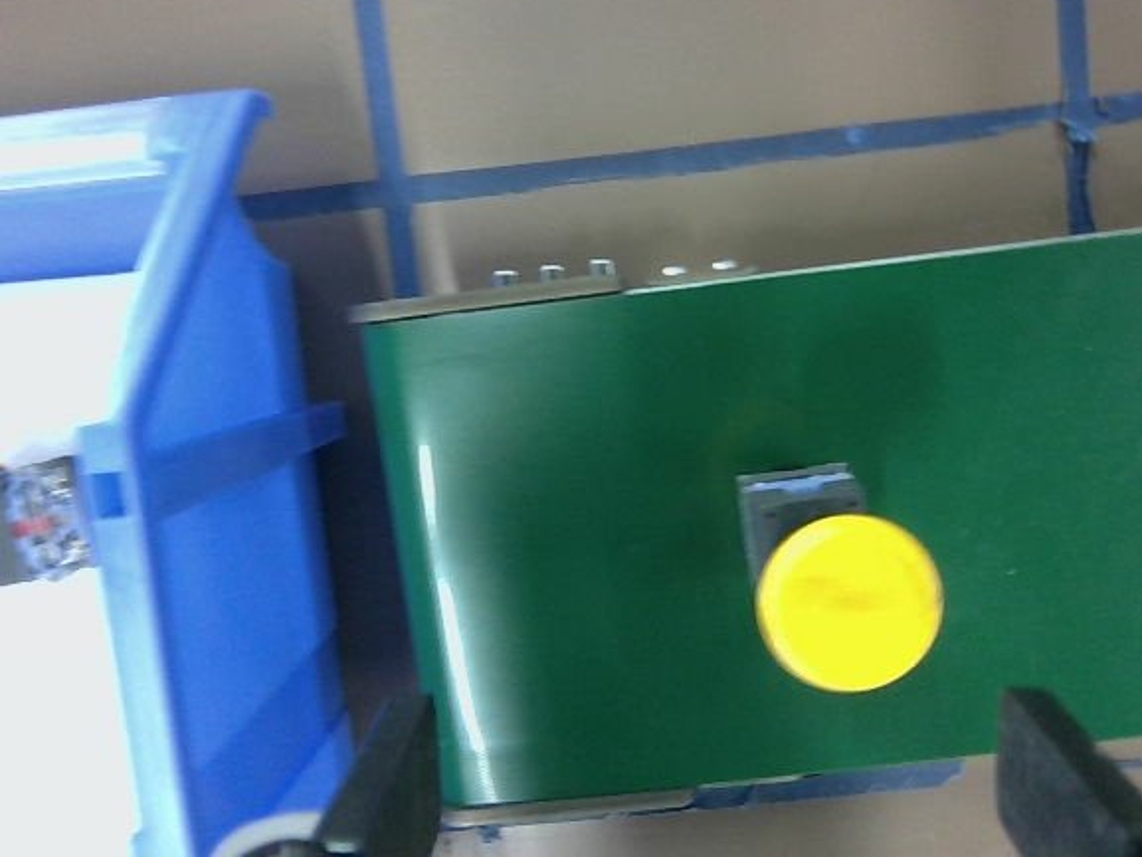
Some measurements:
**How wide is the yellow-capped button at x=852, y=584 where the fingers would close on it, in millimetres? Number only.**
43

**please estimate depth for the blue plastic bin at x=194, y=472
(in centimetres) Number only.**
22.8

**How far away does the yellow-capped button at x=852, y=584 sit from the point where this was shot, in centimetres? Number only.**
21.5

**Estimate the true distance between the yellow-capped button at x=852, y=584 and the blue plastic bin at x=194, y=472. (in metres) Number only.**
0.163

